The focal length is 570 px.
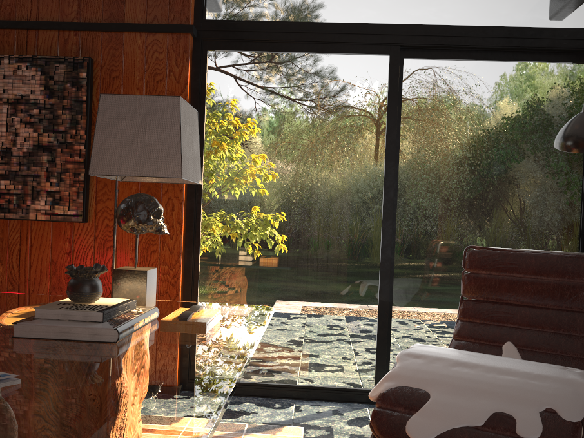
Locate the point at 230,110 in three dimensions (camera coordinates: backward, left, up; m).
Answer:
(-3.11, 0.33, 0.59)

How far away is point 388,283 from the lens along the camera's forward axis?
10.0 feet

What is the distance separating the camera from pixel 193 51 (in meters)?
3.10

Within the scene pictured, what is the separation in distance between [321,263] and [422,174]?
0.73 metres

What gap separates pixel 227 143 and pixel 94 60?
83 centimetres

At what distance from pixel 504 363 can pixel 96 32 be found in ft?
8.45

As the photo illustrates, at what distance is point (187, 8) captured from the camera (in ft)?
9.96

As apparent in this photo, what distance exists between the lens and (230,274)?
10.2ft

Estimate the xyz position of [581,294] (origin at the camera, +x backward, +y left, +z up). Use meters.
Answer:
(-2.36, -1.20, -0.31)

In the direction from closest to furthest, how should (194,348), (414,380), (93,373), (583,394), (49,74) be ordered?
(93,373), (194,348), (583,394), (414,380), (49,74)

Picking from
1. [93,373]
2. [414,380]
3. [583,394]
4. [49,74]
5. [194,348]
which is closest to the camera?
[93,373]

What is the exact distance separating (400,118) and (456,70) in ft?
1.29

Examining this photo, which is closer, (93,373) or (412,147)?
(93,373)

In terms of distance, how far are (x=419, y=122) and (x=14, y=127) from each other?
2161 millimetres

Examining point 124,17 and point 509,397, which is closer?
point 509,397

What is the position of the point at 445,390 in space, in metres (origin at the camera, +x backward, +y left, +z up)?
(-1.72, -0.46, -0.52)

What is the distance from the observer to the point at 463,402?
1657mm

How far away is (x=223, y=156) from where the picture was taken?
3108mm

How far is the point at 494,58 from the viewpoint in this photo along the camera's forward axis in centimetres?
308

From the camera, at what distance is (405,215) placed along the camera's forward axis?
310 cm

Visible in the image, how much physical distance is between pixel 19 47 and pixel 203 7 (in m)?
1.01

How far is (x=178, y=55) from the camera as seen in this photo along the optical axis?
3.04 m
